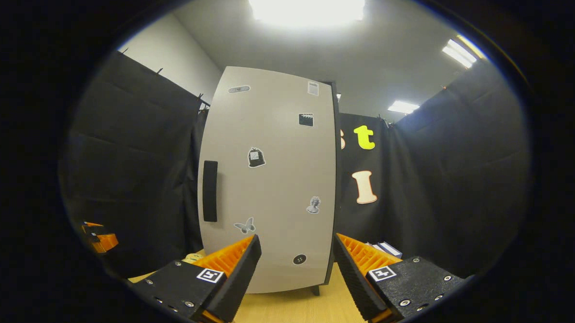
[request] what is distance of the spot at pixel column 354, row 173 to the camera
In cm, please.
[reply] 112.9 cm
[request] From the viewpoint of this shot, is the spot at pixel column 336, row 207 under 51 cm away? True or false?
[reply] true
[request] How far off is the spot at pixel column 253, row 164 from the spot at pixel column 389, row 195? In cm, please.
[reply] 107.1 cm
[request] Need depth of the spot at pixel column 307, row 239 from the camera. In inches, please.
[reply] 12.8 in
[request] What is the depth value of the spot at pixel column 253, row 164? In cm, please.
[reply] 31.3 cm
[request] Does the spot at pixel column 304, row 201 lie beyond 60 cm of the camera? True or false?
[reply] false
